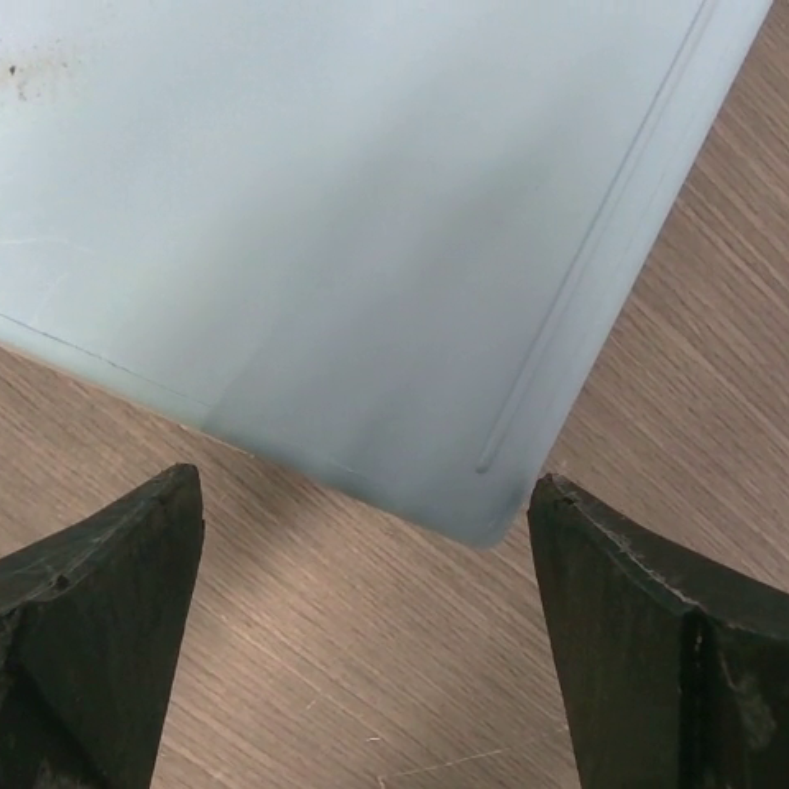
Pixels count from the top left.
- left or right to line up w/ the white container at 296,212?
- Left.
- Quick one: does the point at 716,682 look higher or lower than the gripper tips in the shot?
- Lower.
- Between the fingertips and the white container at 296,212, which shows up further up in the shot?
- The white container at 296,212.
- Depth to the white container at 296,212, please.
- 0.140m.
